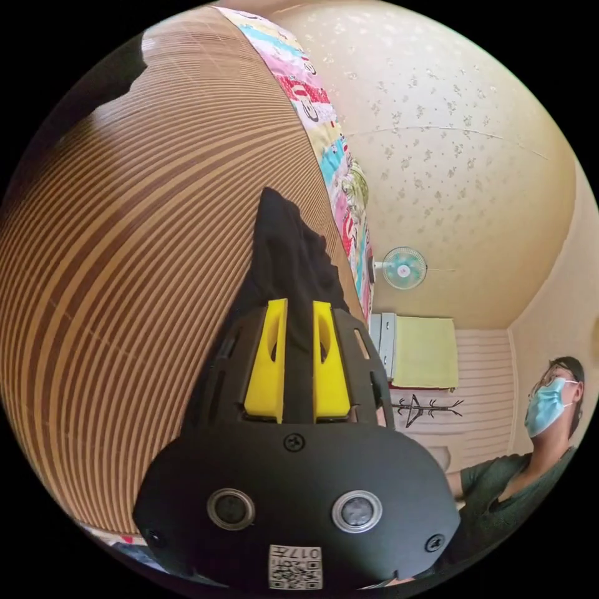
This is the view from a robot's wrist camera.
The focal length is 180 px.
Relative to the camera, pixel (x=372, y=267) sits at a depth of 145 cm.
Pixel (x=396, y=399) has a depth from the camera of 208 cm.
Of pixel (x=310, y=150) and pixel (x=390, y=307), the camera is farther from pixel (x=390, y=307).
